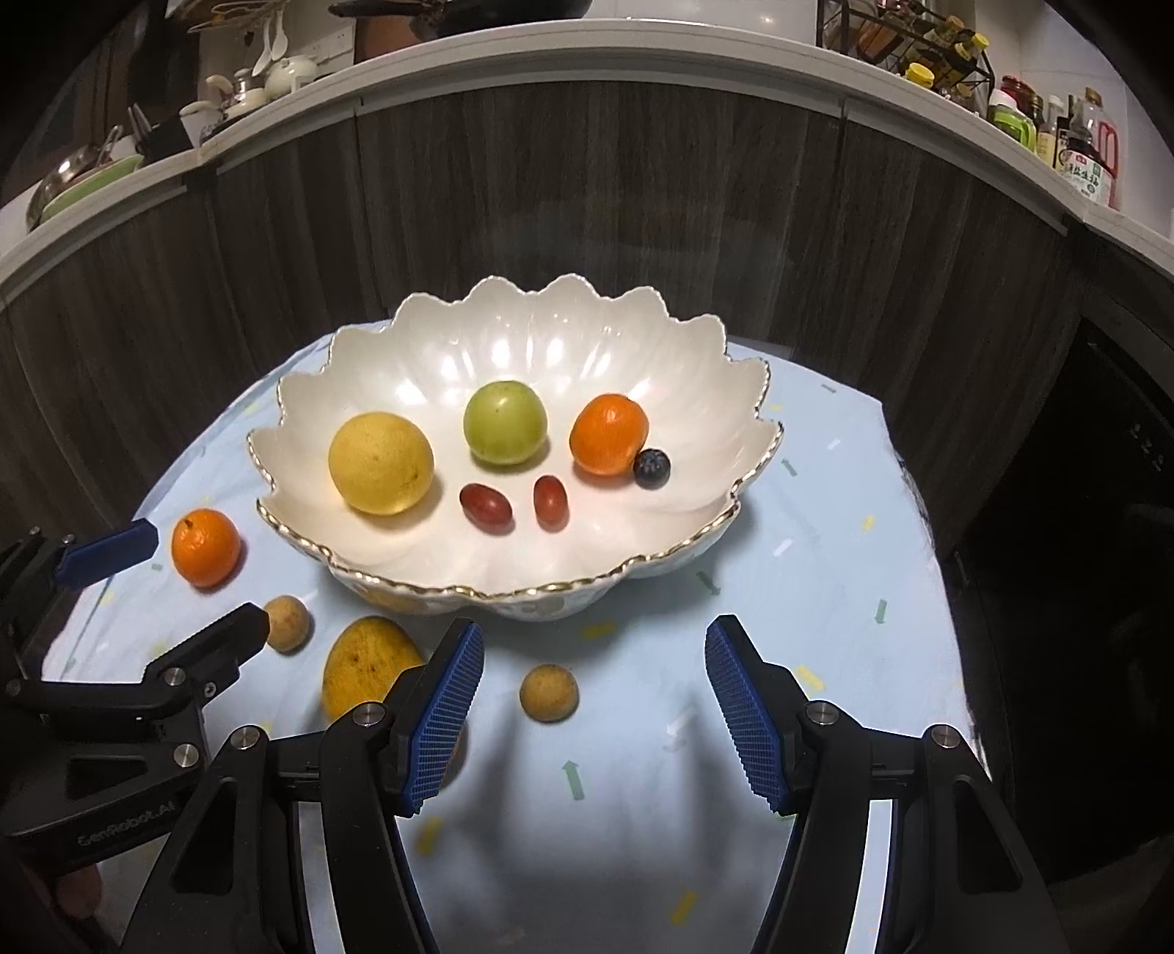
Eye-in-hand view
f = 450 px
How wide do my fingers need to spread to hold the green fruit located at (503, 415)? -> 46 mm.
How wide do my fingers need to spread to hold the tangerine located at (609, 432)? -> 37 mm.
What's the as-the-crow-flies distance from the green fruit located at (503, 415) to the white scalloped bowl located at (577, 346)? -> 114 mm.
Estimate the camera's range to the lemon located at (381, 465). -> 195 mm.
